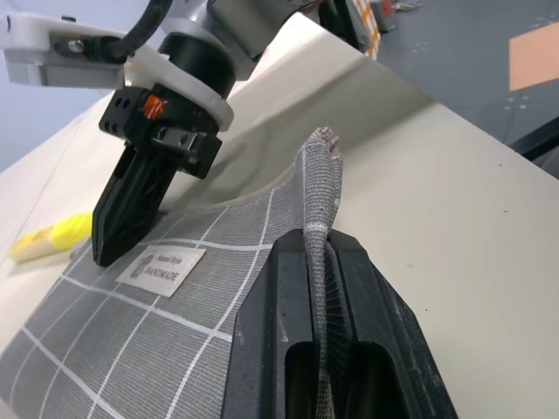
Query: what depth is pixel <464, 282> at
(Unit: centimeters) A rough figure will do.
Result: 12cm.
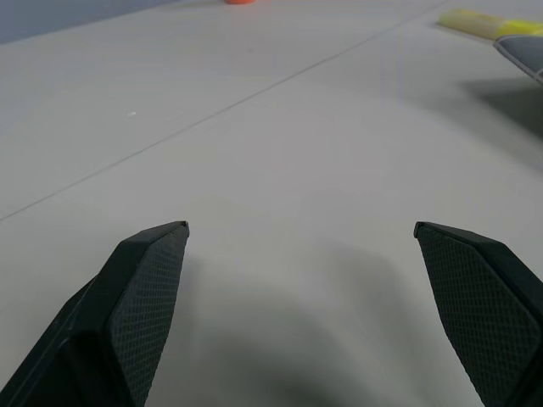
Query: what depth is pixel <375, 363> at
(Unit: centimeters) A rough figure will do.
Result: 10cm.
